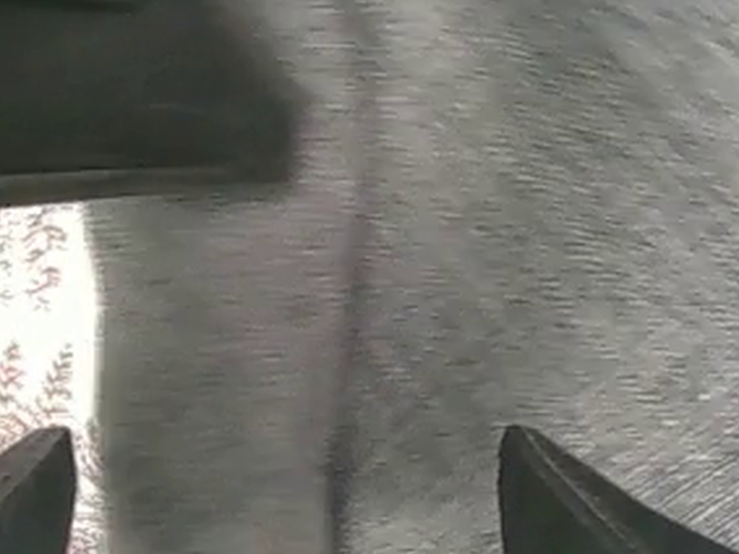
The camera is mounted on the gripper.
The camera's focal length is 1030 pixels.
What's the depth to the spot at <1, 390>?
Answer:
7.6 in.
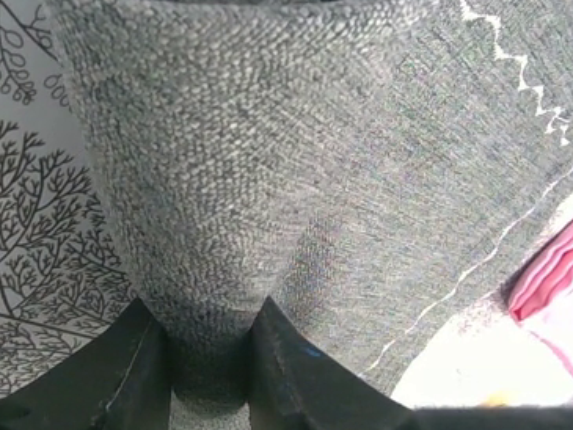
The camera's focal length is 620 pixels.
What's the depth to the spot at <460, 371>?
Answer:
15.0 in.
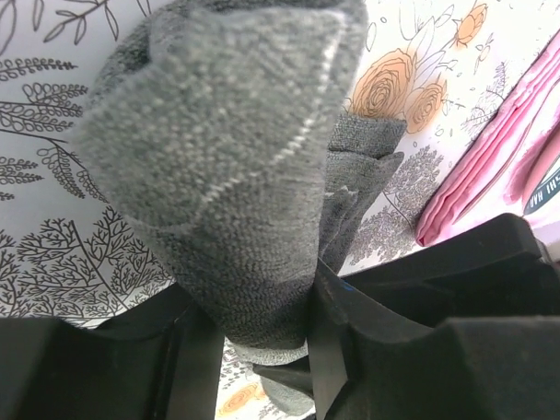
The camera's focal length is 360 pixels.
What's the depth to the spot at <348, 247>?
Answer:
8.4 in.
